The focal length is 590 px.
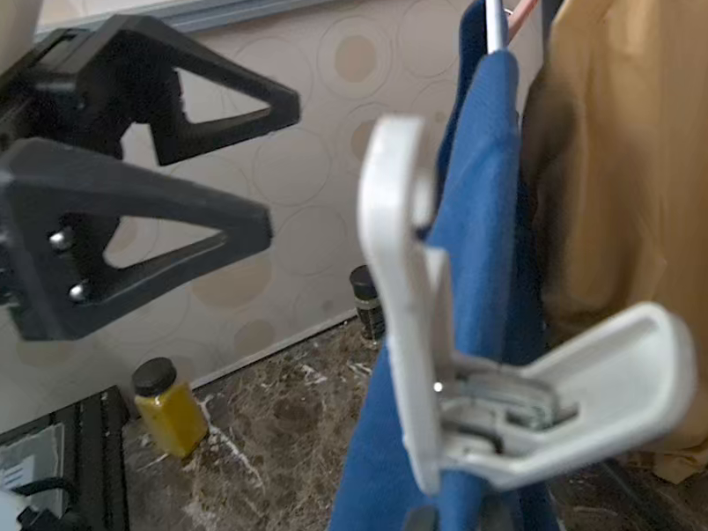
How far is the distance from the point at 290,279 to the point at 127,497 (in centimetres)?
30.7

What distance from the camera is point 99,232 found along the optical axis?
0.739ft

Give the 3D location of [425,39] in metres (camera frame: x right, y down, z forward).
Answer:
(0.101, -0.290, 0.779)

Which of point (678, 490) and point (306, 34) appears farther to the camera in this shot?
point (306, 34)

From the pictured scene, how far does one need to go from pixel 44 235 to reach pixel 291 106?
0.404 feet

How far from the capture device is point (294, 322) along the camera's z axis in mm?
920

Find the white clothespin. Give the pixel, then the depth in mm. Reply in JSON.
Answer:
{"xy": [418, 329], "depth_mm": 73}

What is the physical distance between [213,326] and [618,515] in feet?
1.84

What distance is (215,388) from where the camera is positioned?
2.703 ft

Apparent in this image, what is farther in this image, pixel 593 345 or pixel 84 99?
pixel 84 99

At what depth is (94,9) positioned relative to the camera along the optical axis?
642mm

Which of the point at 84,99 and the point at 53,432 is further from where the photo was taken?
the point at 53,432

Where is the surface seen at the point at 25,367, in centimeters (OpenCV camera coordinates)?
(-38.2, 10.7, 81.0)

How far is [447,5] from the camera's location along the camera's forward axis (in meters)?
0.77

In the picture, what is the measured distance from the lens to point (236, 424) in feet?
2.52

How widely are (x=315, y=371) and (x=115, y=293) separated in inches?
23.26

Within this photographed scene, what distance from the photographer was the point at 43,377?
825 millimetres

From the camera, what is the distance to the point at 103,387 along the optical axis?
860 millimetres
